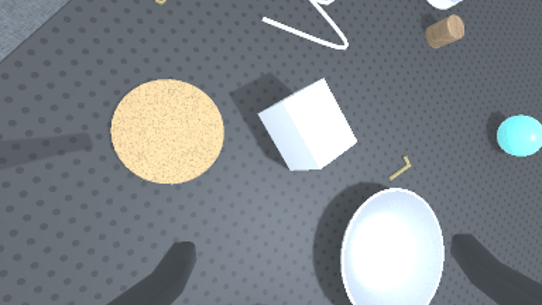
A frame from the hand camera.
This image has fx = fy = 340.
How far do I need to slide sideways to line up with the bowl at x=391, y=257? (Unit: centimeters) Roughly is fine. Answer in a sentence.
The lateral shift required before the jaws line up with the bowl at x=391, y=257 is 11 centimeters to the right.

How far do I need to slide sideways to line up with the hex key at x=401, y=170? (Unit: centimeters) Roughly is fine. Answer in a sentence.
The lateral shift required before the jaws line up with the hex key at x=401, y=170 is 13 centimeters to the right.

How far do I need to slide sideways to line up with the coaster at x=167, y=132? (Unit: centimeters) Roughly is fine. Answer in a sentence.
The lateral shift required before the jaws line up with the coaster at x=167, y=132 is 14 centimeters to the left.

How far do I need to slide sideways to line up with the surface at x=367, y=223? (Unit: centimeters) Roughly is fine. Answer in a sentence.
The lateral shift required before the jaws line up with the surface at x=367, y=223 is 8 centimeters to the right.

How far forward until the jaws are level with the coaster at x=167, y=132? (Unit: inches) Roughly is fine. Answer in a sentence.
Looking down the gripper's axis, the fingertips are behind the coaster at x=167, y=132 by 8 inches.

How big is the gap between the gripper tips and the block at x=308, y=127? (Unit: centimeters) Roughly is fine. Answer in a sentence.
The block at x=308, y=127 sits 20 centimeters from the gripper's fingertips.

